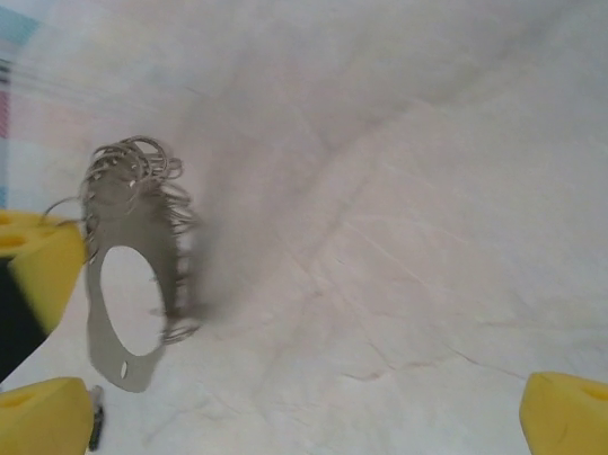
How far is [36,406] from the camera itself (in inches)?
2.99

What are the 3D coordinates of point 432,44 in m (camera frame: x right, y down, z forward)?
(0.062, -0.088, 0.214)

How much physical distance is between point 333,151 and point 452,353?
12.3 centimetres

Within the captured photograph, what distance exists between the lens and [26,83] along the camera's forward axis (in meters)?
0.651

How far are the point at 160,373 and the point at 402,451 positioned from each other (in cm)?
21.8

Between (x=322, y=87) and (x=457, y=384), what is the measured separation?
17.4cm

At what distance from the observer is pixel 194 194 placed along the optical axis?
339mm

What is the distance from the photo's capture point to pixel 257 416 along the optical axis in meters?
0.277

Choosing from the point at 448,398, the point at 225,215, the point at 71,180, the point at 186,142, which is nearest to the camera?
the point at 448,398

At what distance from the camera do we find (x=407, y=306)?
0.701 ft

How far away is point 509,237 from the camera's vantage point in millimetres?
185

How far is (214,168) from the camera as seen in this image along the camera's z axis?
1.064ft

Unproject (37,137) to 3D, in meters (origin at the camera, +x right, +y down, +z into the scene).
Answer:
(-0.367, -0.124, 0.601)

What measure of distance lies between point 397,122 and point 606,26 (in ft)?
0.296

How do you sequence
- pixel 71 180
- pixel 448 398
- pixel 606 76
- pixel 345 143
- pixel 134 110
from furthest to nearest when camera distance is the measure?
pixel 71 180 > pixel 134 110 > pixel 345 143 > pixel 448 398 > pixel 606 76

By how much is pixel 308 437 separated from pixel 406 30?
8.87 inches

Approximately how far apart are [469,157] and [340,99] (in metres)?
0.085

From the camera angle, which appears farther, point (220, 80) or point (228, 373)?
point (220, 80)

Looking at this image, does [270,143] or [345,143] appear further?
[270,143]

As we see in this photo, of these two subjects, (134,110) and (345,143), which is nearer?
(345,143)

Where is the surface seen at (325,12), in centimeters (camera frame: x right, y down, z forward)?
(1.3, -12.7, 26.2)

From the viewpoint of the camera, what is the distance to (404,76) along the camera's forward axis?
0.224 m

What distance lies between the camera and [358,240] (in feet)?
0.772
